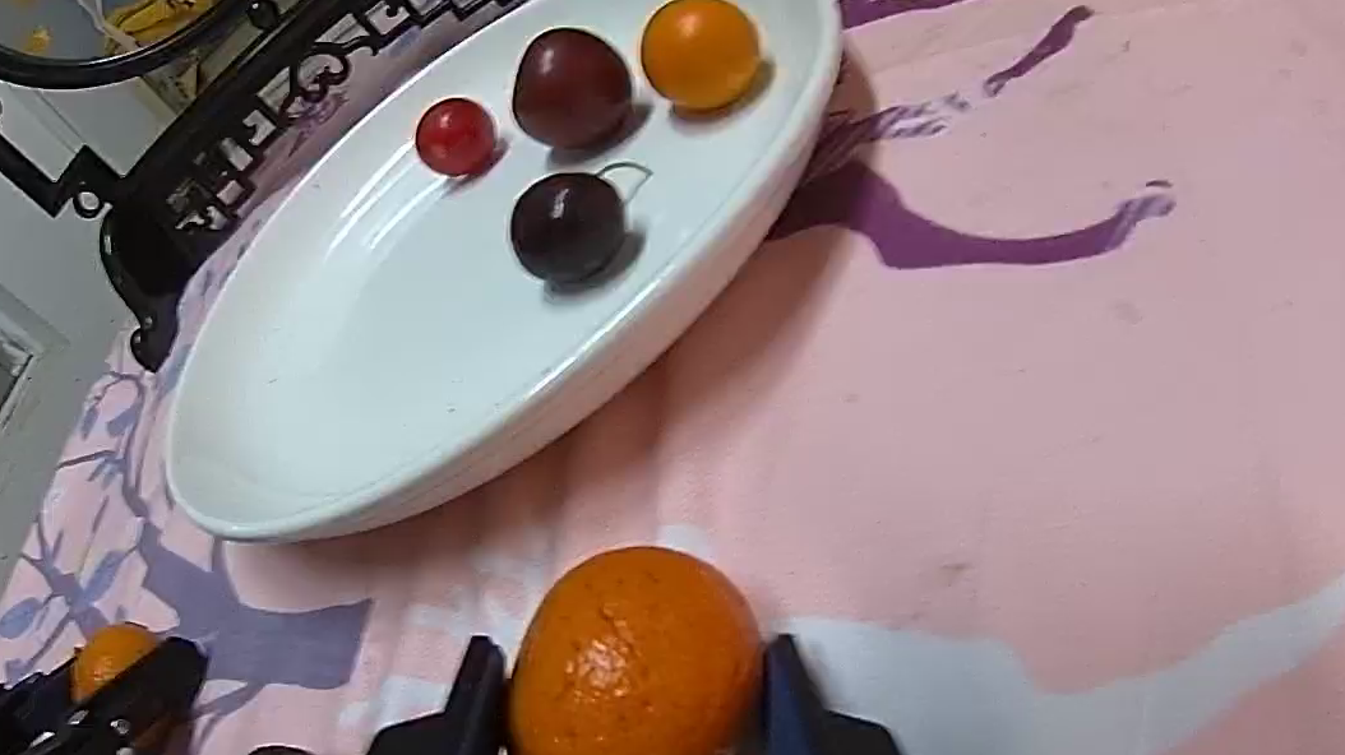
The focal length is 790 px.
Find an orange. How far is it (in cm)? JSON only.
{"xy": [634, 688], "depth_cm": 10.5}
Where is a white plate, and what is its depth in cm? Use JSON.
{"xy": [341, 394], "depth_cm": 24.5}
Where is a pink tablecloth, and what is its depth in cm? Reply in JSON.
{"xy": [1221, 343], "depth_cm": 10.8}
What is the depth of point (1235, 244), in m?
0.11
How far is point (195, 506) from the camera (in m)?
0.19
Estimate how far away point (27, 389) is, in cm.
103.7
